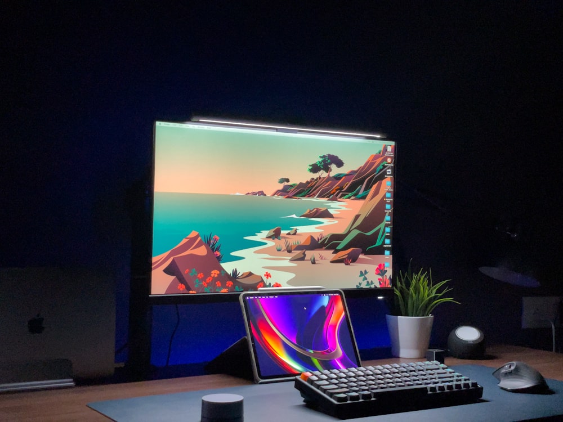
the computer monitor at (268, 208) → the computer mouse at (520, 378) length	2.2 ft.
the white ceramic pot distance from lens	6.8 ft.
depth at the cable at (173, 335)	6.7 ft.
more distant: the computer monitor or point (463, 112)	Point (463, 112).
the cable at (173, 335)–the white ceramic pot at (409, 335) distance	1.9 ft.
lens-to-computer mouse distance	5.6 ft.
